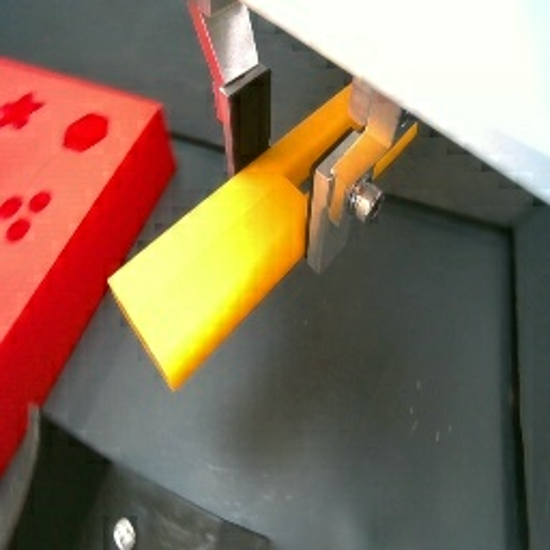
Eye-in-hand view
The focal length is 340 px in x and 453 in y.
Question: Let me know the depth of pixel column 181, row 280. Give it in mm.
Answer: 113

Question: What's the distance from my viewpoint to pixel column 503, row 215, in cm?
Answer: 24.8

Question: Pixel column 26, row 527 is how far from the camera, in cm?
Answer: 14.2

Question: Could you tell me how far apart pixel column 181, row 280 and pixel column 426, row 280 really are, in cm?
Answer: 19.3

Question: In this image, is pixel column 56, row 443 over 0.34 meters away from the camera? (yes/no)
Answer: No

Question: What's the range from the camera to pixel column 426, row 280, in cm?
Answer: 24.2

